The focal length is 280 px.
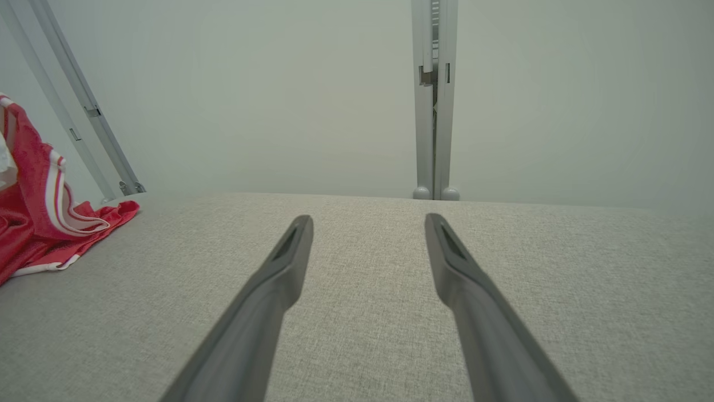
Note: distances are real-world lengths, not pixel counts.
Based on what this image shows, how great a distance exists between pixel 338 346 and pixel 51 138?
3.278 feet

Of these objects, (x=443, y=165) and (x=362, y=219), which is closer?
(x=362, y=219)

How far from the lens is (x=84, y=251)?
349 millimetres

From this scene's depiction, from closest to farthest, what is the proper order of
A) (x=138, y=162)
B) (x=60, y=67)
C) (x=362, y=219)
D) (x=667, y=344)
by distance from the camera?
(x=667, y=344), (x=362, y=219), (x=60, y=67), (x=138, y=162)

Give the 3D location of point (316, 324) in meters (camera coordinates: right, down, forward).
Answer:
(-0.030, 0.093, 0.213)

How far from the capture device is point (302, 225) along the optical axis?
0.101 meters

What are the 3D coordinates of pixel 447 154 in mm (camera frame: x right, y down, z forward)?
(199, -101, 614)

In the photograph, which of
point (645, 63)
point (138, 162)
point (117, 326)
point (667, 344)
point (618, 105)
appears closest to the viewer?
point (667, 344)

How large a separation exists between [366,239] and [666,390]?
0.763ft

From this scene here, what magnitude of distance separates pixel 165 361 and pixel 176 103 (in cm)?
77.3

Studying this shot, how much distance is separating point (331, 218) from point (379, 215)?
5.9cm

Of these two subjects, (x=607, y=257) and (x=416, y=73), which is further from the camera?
(x=416, y=73)

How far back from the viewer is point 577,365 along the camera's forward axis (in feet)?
0.540

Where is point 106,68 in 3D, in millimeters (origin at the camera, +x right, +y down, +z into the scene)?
(-721, -380, 783)

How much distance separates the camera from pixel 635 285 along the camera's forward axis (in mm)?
210

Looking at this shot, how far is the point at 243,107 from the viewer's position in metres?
0.711

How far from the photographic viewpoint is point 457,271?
82mm

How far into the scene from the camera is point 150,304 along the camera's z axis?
25.4 cm

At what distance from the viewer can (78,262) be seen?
1.100 ft

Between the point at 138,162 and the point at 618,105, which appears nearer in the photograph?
the point at 618,105

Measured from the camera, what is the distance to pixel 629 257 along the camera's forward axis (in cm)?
23.8

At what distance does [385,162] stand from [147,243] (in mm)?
482

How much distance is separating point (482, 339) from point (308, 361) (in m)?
0.157
